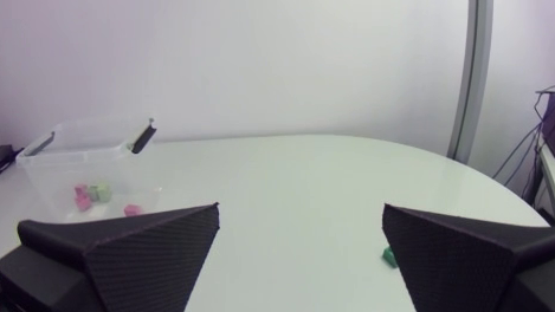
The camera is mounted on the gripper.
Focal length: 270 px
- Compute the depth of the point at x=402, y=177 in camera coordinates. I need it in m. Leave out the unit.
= 0.567
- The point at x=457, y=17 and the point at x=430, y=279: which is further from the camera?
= point at x=457, y=17
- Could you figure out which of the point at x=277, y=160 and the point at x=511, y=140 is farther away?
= point at x=511, y=140
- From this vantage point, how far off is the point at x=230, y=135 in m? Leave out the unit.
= 0.817
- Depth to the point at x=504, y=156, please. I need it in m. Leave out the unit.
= 0.955
